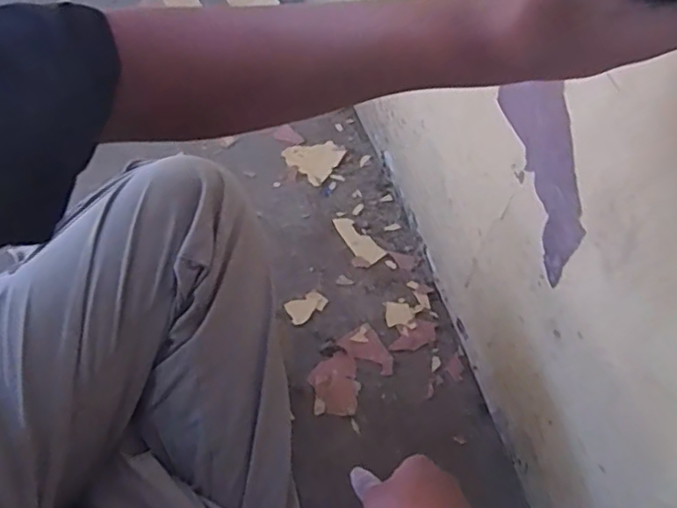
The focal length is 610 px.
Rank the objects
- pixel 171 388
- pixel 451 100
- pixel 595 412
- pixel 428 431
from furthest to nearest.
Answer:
pixel 428 431 > pixel 451 100 > pixel 171 388 > pixel 595 412

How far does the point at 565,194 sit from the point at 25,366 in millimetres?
463

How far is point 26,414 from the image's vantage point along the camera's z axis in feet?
1.65

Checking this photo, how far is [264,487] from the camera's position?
0.55 meters

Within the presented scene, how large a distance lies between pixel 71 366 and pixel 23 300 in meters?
0.08

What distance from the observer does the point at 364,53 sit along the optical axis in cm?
32.3

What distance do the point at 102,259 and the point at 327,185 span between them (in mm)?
401

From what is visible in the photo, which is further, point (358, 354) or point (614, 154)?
point (358, 354)

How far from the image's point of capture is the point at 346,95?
0.35 meters

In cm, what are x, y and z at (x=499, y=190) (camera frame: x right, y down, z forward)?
(14.8, -5.9, 56.5)

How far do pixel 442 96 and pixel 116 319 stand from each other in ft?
1.31

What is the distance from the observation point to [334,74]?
1.105 ft

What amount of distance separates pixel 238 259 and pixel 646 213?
0.35 metres

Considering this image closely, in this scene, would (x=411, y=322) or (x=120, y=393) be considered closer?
(x=120, y=393)

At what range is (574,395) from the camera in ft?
1.72

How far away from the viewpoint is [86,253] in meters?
0.55

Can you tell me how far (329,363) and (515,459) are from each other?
23.6 centimetres

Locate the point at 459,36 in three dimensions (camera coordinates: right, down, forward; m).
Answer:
(0.060, -0.107, 0.303)

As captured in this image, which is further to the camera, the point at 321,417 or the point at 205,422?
the point at 321,417

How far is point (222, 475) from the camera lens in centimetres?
55.0

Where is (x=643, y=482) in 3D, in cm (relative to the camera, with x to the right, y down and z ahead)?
(22.7, 17.0, 45.7)

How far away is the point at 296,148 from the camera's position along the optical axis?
921 millimetres

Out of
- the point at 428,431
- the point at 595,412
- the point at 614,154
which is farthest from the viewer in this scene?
the point at 428,431
